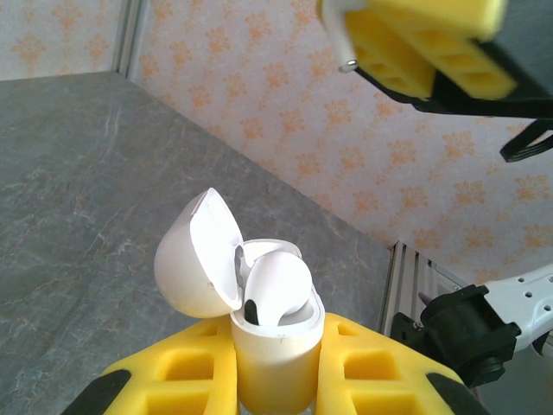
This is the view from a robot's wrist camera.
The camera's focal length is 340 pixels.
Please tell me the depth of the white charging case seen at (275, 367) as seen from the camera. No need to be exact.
7 cm.
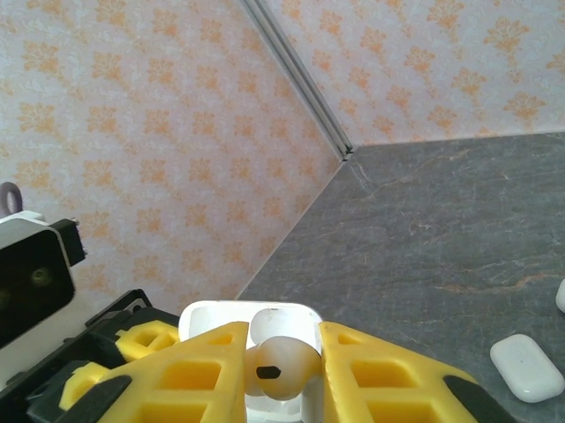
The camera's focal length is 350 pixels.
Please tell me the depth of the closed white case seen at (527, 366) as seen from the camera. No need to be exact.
32 cm.
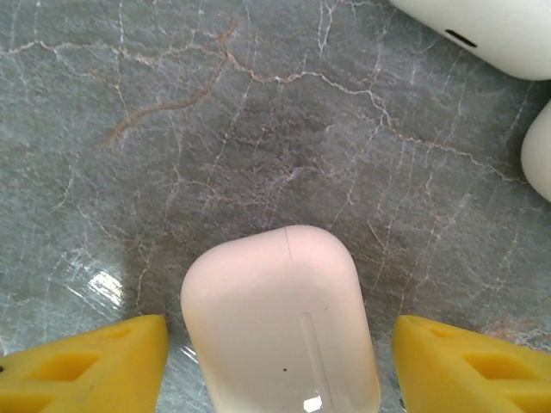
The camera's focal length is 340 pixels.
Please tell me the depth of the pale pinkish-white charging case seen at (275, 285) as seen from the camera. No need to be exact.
8 cm.
